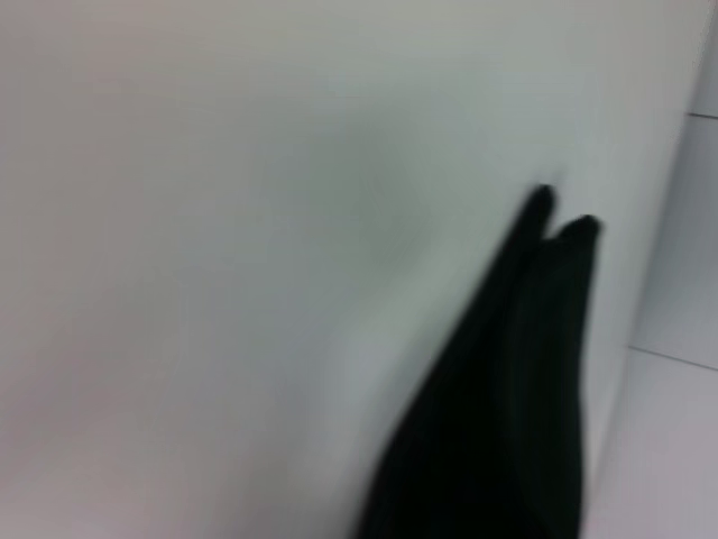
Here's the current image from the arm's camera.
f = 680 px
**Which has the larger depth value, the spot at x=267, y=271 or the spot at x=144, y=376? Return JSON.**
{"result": "spot at x=267, y=271"}

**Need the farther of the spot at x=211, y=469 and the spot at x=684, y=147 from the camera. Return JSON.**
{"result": "spot at x=684, y=147"}

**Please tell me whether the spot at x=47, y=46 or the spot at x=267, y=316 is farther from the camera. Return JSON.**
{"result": "spot at x=267, y=316"}

